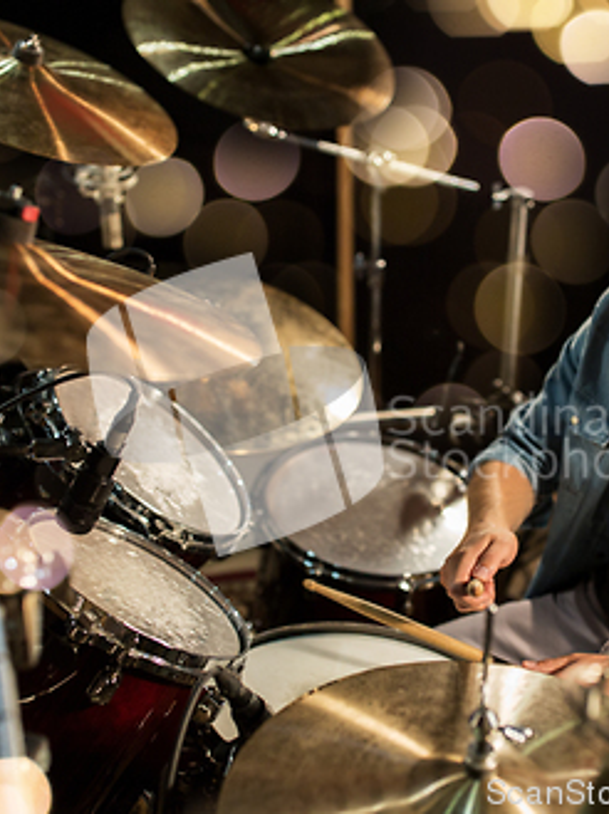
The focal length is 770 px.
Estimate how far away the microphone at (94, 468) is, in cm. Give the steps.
Edges: (139, 395), (64, 528)
Real size parallel to the image plane ~ 18.0 cm
Apparent size = sqrt((139 - 64)**2 + (528 - 395)**2) = 153 px
Depth = focal length * real size / apparent size = 770 * 18.0 / 153 = 90.6 cm
